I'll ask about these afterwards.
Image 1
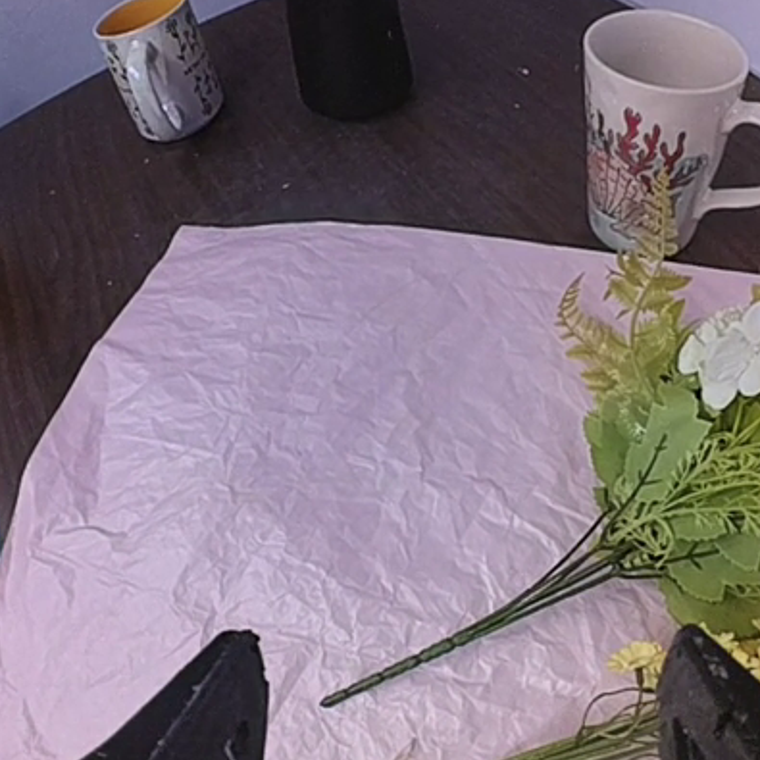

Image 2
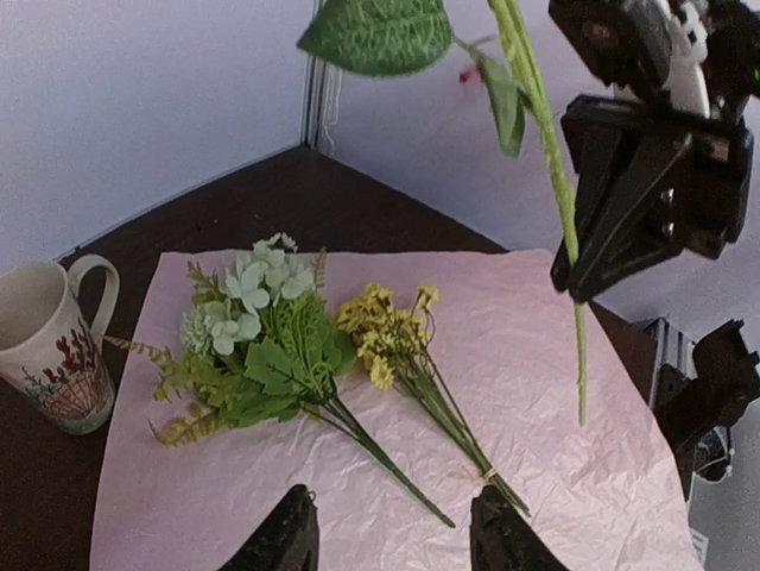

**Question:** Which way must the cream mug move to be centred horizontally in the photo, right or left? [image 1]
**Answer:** left

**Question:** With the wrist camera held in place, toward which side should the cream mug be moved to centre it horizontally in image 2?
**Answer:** right

